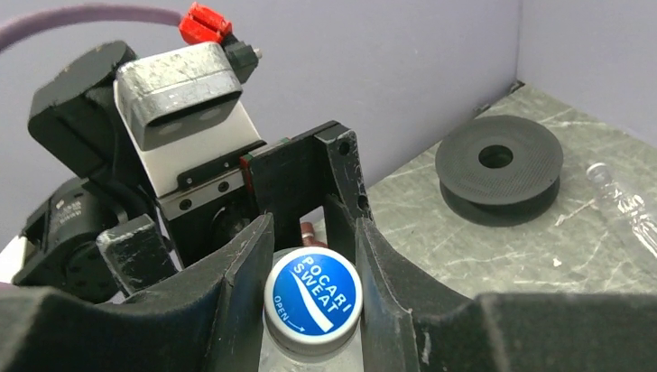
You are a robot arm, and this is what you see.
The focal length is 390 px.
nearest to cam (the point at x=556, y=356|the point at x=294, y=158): The point at x=556, y=356
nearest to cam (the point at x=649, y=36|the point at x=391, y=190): The point at x=649, y=36
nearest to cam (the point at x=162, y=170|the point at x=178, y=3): The point at x=162, y=170
